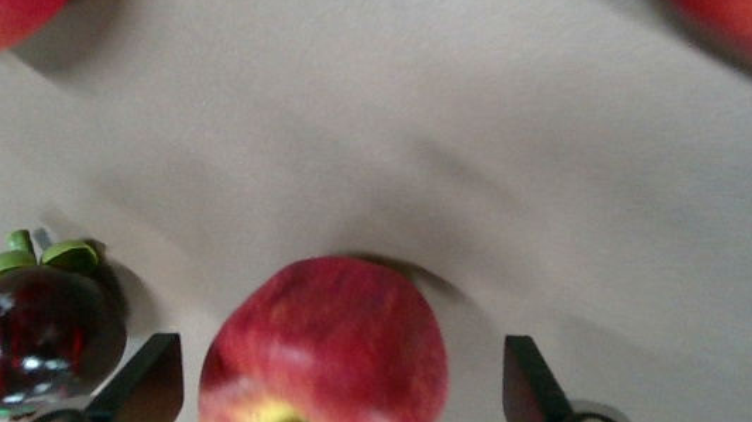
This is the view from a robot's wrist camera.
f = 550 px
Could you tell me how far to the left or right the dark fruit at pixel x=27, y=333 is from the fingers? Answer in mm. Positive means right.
-110
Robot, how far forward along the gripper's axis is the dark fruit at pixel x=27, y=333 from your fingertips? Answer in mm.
22
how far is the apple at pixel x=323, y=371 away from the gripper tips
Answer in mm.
34
